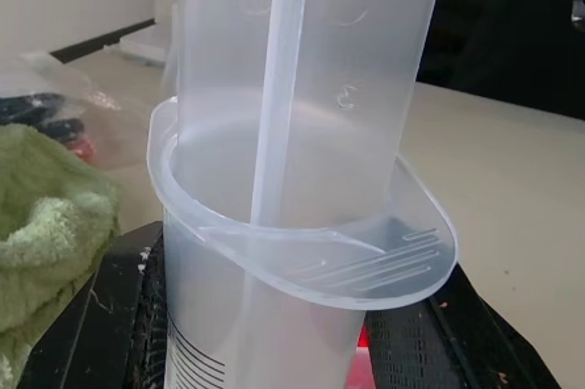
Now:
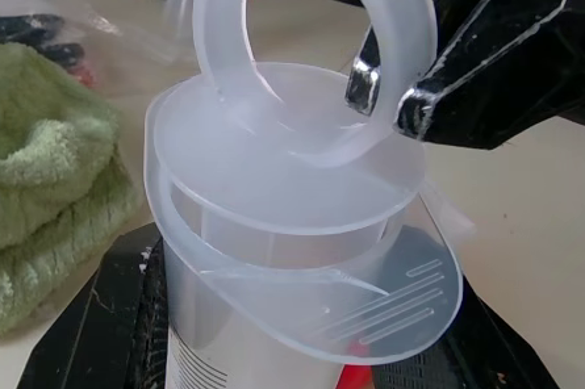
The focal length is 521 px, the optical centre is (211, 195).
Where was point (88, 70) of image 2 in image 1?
[88, 143]
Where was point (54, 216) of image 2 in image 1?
[54, 294]
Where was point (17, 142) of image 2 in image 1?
[18, 220]
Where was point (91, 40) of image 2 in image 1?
[90, 114]
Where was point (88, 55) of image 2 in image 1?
[88, 130]
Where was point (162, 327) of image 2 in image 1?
on the gripper
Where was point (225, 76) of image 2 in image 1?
moved
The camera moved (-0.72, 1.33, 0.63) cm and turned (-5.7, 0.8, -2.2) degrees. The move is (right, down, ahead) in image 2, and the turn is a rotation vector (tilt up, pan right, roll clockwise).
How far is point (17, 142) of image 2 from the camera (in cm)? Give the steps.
Match in image 1: (18, 220)
Lens distortion: small
Corrected for the turn = (18, 220) rotated by (5.7, -0.8, 2.2) degrees = (10, 161)
Disparity in y = 161 - 142 = 19 px
Pixels from centre = 161 - 195 = -34 px
Depth = (focal length * move down - pixels from centre * move ahead) / disparity = (521 * 1.33 - (-34) * 0.63) / 19 = (692.93 - (-21.42)) / 19 = 714.35 / 19 = 37.6 cm
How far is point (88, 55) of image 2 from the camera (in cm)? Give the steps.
Match in image 1: (88, 130)
Lens distortion: small
Corrected for the turn = (88, 130) rotated by (5.7, -0.8, 2.2) degrees = (82, 71)
Disparity in y = 71 - 55 = 16 px
Pixels from centre = 71 - 195 = -124 px
Depth = (focal length * move down - pixels from centre * move ahead) / disparity = (521 * 1.33 - (-124) * 0.63) / 16 = (692.93 - (-78.12)) / 16 = 771.05 / 16 = 48.2 cm
